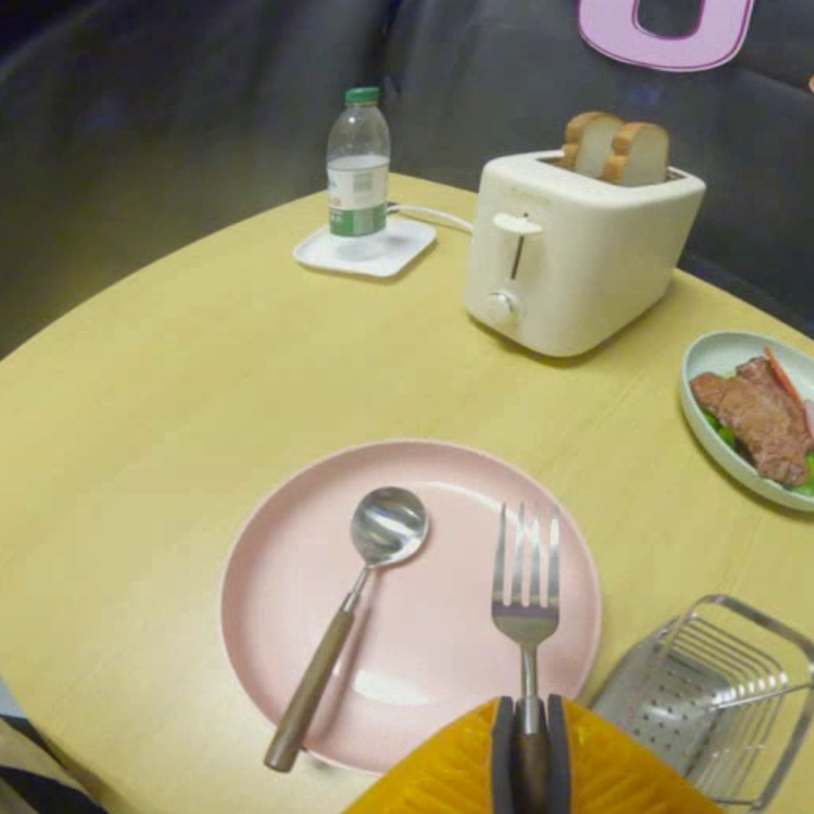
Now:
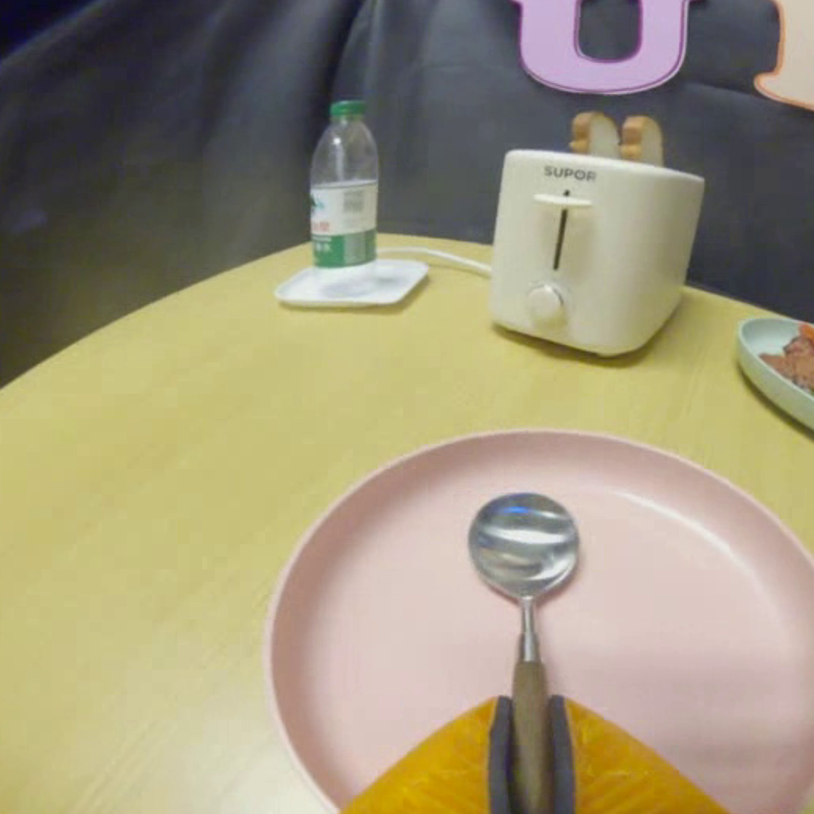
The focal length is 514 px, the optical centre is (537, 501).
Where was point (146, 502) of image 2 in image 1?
[161, 457]
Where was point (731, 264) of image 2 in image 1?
[753, 254]
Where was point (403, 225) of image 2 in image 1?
[440, 169]
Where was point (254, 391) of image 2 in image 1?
[255, 361]
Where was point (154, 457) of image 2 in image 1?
[171, 416]
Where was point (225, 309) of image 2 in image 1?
[251, 261]
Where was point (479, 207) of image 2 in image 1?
hidden
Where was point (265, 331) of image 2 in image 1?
[278, 293]
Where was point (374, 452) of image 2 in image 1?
[327, 435]
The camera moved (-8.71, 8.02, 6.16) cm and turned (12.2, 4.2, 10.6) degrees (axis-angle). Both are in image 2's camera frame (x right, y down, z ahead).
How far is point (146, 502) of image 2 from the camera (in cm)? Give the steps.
Same point in image 1: (161, 457)
Lens distortion: too large to triangulate
Depth by eye ≈ 22.8 cm
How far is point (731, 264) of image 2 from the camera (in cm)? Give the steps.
Same point in image 1: (753, 254)
Lens distortion: too large to triangulate
Depth by eye ≈ 57.0 cm
